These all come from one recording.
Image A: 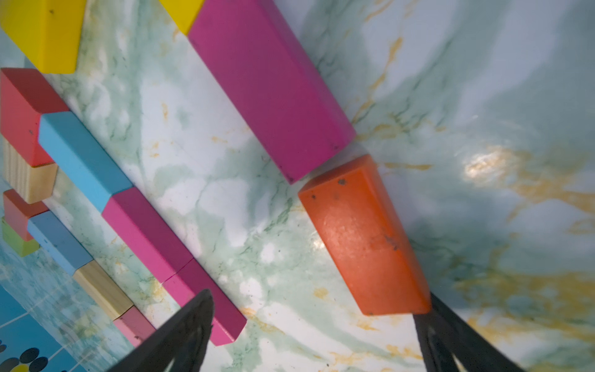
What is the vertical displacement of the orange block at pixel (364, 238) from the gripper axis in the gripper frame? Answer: 3.9 cm up
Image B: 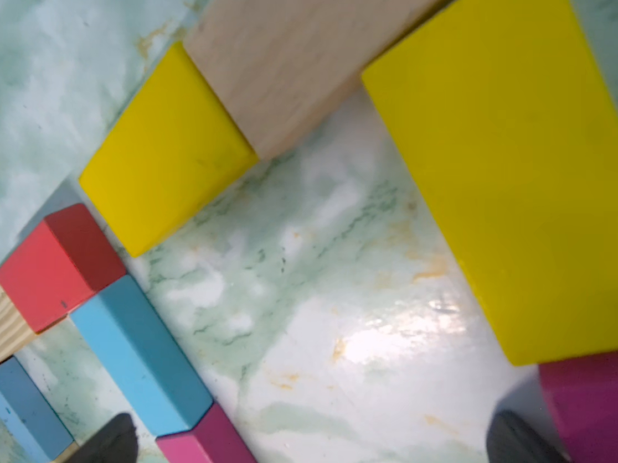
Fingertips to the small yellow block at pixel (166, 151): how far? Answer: About 7.5 cm
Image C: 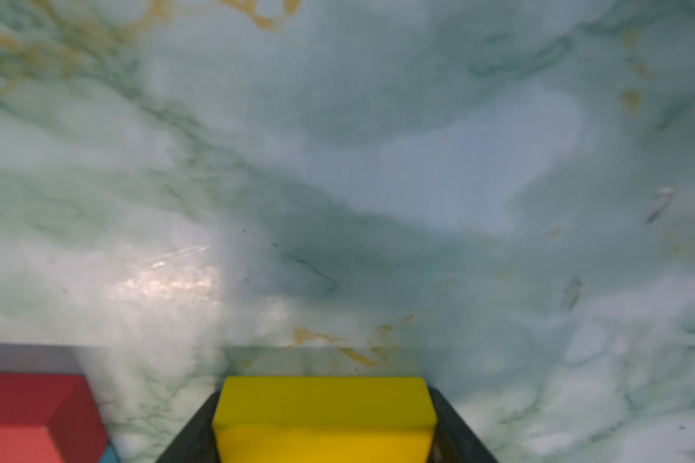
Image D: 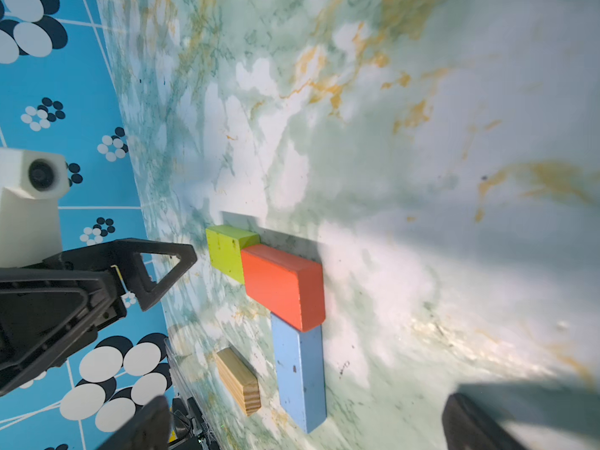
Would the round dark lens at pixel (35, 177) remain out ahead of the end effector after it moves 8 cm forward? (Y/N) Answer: Y
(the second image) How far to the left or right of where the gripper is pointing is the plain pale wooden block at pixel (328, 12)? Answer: 0.3 cm to the right
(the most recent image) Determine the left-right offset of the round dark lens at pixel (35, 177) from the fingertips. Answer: 19.5 cm to the left
